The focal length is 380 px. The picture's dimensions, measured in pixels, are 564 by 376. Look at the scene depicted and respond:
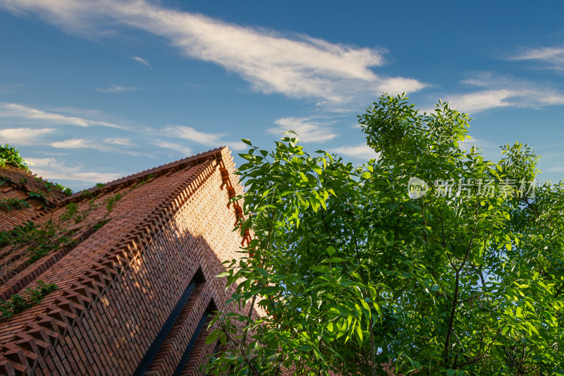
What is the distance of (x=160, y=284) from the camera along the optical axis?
29.1ft

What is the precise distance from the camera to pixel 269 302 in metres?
4.85

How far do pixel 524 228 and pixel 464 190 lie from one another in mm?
5605

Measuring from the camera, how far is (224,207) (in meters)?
13.5

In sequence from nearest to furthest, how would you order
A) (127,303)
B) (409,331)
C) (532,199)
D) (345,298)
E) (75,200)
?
(345,298), (409,331), (127,303), (532,199), (75,200)

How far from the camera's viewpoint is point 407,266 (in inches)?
205

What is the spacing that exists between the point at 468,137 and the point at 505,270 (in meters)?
3.41

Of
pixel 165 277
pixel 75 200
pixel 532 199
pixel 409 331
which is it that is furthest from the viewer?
pixel 75 200

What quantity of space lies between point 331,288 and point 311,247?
1.40 meters

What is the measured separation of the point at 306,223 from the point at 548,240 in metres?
4.66

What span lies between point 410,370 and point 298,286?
1.66m

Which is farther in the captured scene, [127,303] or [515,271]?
[127,303]

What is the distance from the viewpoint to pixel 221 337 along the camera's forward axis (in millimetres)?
4617

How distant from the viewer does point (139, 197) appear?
40.9 feet

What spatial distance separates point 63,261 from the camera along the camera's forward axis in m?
9.02

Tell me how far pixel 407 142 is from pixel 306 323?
164 inches

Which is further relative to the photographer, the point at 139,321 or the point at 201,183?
the point at 201,183

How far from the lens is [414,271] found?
17.6ft

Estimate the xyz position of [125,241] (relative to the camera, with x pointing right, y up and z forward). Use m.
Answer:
(-3.33, -1.14, 8.15)

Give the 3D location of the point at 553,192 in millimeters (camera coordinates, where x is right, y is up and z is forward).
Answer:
(7717, -140, 10930)

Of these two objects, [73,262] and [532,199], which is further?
[532,199]

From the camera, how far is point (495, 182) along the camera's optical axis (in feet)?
21.2

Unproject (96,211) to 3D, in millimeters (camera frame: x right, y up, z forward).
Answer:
(-6343, -794, 13109)
